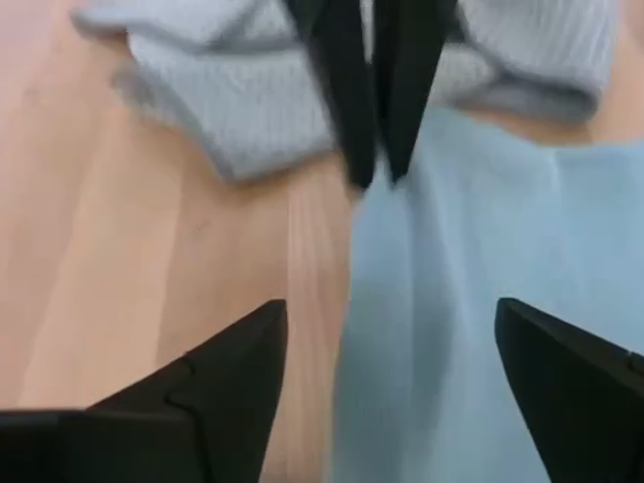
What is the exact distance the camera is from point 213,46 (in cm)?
21.9

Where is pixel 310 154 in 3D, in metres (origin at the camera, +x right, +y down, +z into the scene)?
(-0.005, -0.038, 0.194)

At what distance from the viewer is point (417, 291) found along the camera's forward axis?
0.159 meters

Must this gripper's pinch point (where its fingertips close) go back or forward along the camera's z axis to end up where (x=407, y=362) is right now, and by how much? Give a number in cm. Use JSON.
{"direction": "forward", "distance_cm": 3.8}

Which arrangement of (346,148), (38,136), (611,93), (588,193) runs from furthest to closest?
(38,136)
(611,93)
(588,193)
(346,148)

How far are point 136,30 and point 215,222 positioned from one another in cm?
12.6

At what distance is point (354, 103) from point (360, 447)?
4.07 inches

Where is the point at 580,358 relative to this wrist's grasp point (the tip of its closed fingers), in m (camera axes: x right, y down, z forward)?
(0.025, 0.000, -0.038)

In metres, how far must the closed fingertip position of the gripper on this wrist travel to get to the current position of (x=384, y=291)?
0.053

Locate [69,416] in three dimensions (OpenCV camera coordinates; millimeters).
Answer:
(-21, 15, 37)

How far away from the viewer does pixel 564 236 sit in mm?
163

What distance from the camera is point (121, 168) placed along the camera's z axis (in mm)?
208

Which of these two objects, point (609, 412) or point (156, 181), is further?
point (156, 181)

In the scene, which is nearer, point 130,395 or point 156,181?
point 130,395

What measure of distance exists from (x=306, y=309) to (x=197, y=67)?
0.118 metres

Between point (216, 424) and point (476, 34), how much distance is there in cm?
20.6

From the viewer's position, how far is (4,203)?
20.5 centimetres

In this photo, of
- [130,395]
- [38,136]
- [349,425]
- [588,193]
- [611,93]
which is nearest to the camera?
[130,395]

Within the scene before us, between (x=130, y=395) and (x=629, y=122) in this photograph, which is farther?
(x=629, y=122)

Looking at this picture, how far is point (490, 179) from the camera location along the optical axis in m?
0.181

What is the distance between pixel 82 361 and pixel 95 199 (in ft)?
0.245

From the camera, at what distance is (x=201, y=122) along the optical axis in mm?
186

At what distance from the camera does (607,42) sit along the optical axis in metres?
0.191

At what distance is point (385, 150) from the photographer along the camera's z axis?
10.0 cm

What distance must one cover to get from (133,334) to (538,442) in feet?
0.455

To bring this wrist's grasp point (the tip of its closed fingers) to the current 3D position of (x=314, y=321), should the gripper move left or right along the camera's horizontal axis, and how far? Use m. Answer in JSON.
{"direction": "left", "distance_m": 0.021}

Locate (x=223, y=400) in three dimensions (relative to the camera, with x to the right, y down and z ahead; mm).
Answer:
(-15, 25, 68)
